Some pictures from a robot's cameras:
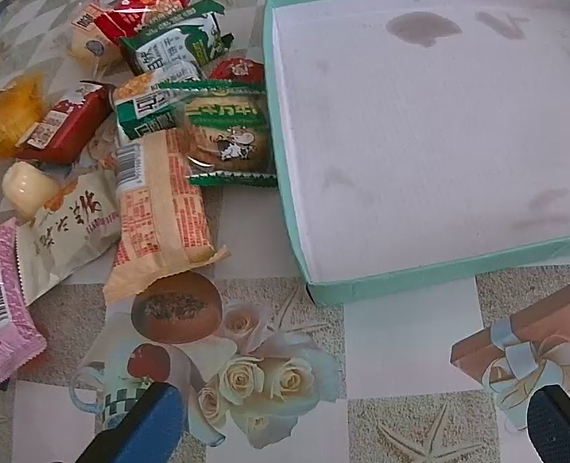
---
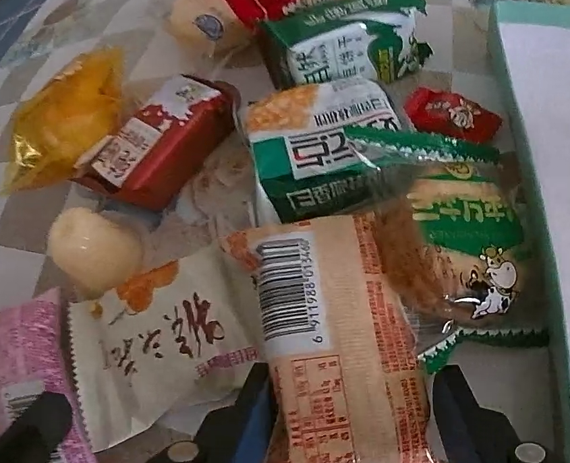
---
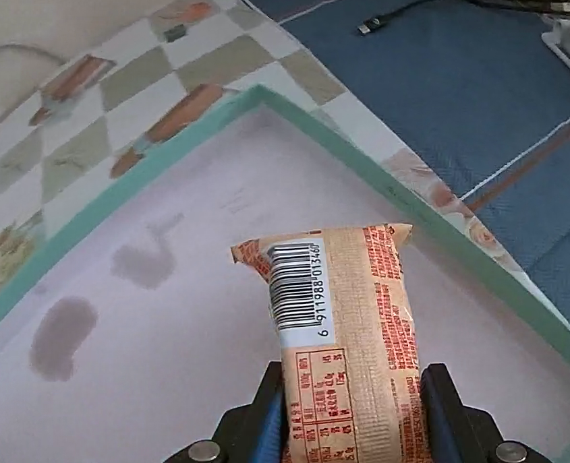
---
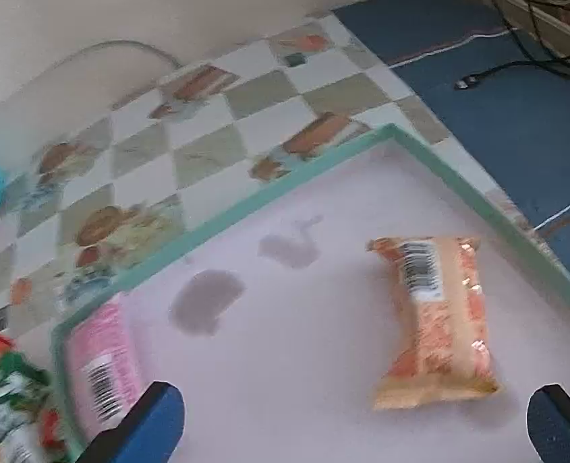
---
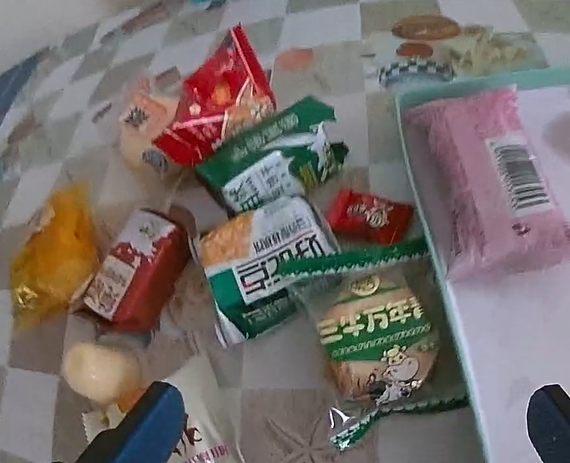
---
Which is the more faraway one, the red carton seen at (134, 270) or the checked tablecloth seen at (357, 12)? The checked tablecloth.
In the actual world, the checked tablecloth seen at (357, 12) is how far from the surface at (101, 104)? 0.247 m.
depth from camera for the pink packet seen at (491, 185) 0.159 m.
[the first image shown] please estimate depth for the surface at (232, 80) 0.265 m.
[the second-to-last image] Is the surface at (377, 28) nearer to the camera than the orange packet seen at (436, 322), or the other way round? The orange packet seen at (436, 322).
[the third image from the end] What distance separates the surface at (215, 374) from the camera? 0.174 m.
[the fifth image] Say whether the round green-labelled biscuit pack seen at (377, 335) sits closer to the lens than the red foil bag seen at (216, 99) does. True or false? True.
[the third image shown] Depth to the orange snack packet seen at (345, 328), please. 0.110 m.
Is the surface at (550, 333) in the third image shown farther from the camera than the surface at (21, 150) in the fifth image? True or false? False.
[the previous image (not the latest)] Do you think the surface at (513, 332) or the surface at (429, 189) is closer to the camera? The surface at (513, 332).
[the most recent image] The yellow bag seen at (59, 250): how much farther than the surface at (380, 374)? 0.064 m.
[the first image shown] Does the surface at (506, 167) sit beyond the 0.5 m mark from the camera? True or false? False.
